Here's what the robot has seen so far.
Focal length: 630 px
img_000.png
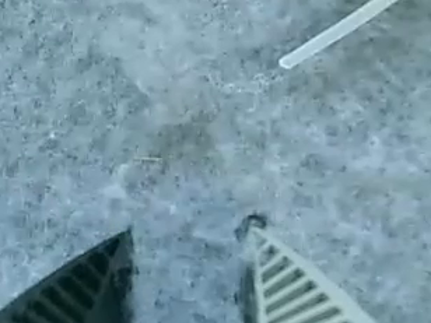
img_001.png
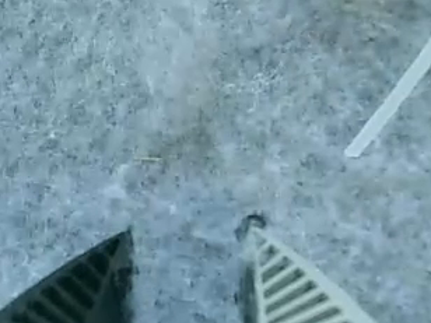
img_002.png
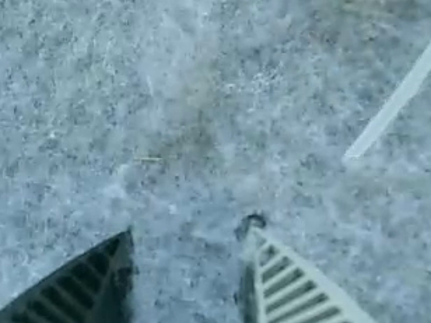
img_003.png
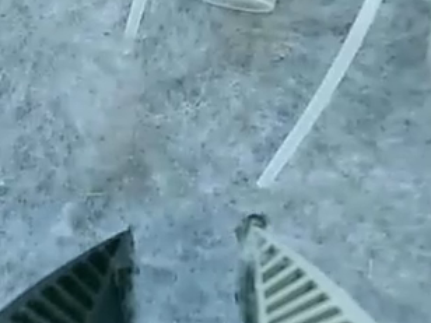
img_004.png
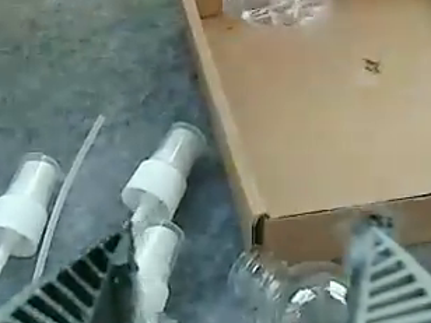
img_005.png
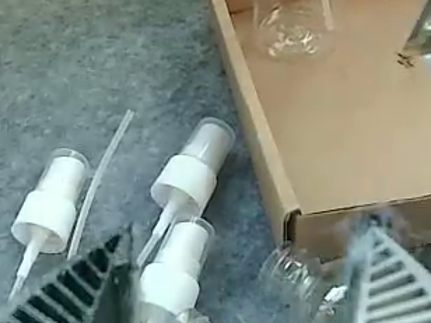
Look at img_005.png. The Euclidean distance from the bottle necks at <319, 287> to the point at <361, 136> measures 2.9 inches.
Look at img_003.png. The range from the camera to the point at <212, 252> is 5.7 inches.
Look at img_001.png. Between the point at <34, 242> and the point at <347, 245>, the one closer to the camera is the point at <347, 245>.
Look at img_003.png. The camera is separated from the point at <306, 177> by 5.5 inches.
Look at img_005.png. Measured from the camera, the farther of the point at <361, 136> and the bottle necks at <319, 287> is the point at <361, 136>.
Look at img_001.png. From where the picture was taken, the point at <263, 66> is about 5.6 inches away.
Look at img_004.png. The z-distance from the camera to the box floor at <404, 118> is 11.3 inches.
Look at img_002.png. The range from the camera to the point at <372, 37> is 5.4 inches.
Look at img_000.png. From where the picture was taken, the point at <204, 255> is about 5.6 inches away.
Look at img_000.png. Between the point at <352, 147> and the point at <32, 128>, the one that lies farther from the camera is the point at <32, 128>.
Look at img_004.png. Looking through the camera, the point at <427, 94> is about 11.6 inches away.
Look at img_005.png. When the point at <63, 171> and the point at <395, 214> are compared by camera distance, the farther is the point at <63, 171>.
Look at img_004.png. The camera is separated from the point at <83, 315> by 4.2 inches.
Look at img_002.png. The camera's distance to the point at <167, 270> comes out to 5.7 inches.
